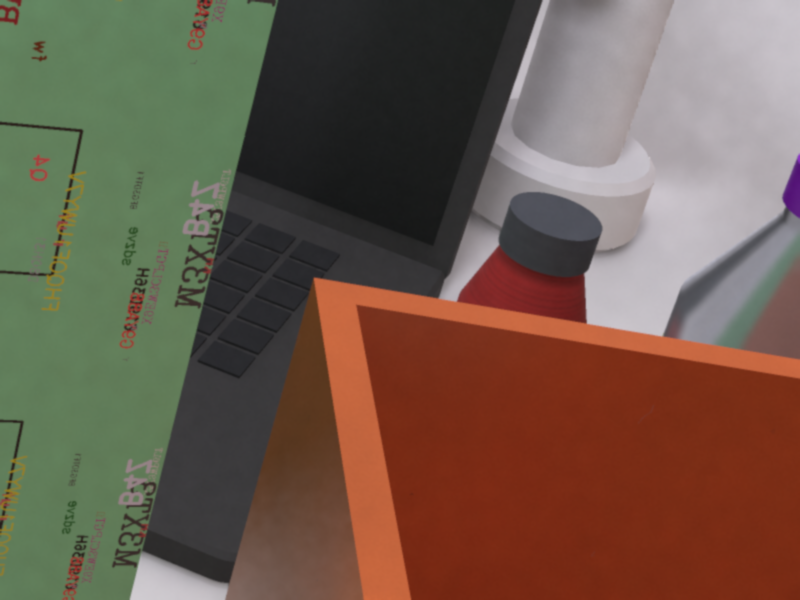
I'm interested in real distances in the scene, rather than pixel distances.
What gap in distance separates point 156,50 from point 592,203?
58.1cm

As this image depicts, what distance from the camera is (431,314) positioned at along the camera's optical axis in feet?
1.51

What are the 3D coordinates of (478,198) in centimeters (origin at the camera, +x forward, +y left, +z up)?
(89.6, -3.4, 4.4)

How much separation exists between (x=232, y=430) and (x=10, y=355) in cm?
35.6

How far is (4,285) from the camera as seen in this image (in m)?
0.33

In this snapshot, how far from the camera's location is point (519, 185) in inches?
34.66

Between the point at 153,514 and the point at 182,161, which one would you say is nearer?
the point at 182,161

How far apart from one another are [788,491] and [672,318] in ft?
0.42

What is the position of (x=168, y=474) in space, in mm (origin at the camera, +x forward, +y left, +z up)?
(657, 74, -56)

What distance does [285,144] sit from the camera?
826 millimetres

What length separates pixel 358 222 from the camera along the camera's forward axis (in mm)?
828

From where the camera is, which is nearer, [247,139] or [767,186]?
[247,139]

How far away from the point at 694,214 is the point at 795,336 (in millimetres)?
382

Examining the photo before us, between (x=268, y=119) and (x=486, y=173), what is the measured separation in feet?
0.37

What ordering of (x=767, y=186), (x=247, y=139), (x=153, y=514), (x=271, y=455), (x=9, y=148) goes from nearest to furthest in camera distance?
(x=9, y=148) → (x=271, y=455) → (x=153, y=514) → (x=247, y=139) → (x=767, y=186)

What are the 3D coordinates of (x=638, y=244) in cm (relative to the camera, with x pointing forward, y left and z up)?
(92.1, -10.7, 2.5)

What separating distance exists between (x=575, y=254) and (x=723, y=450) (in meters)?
0.15

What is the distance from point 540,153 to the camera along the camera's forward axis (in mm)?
892

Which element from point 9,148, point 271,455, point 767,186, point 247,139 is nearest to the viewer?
point 9,148

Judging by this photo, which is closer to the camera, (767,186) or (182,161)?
(182,161)

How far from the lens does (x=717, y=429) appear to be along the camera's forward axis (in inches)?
19.08

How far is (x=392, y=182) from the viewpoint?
2.688 feet

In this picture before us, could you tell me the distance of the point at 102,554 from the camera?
0.36 m
